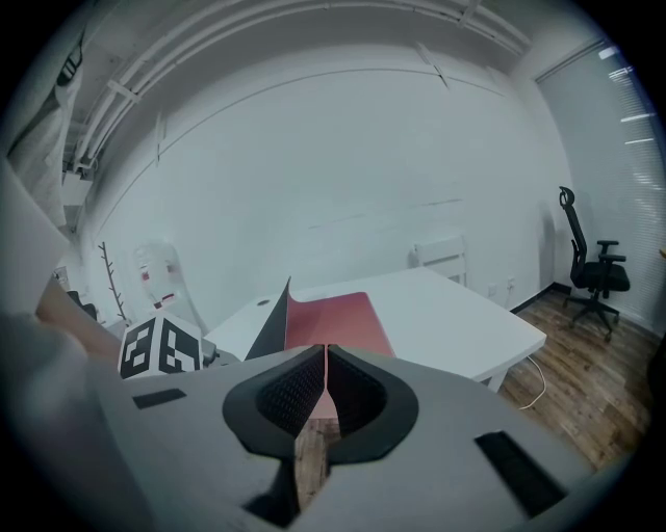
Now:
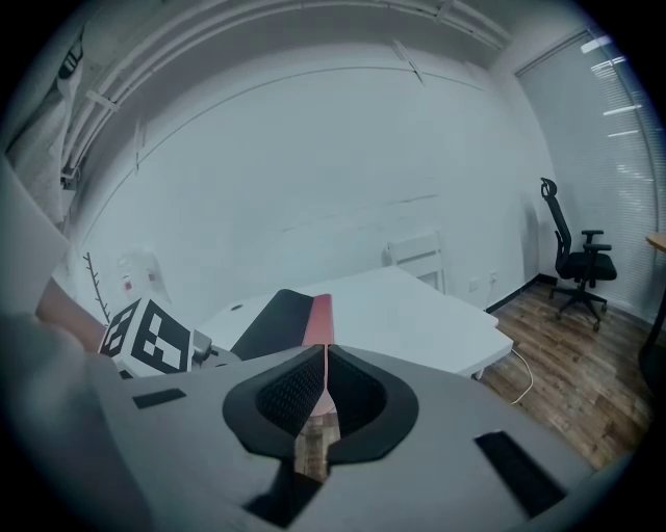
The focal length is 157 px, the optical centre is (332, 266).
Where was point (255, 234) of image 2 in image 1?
[281, 230]
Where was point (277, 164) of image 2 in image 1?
[306, 162]
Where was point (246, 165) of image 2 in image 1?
[273, 161]
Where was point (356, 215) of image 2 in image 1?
[383, 216]
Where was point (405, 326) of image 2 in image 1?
[450, 323]
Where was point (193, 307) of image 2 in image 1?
[211, 301]
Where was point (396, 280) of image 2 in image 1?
[429, 280]
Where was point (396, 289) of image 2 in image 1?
[432, 289]
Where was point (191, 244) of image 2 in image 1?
[214, 238]
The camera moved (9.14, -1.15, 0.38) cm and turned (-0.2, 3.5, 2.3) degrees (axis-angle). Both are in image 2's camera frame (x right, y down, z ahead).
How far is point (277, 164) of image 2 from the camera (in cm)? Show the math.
In image 1: (306, 162)
Lens distortion: too large to triangulate
Depth: about 76.9 cm
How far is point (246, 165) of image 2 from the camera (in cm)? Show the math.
In image 1: (273, 161)
Lens distortion: too large to triangulate
Depth: about 75.7 cm
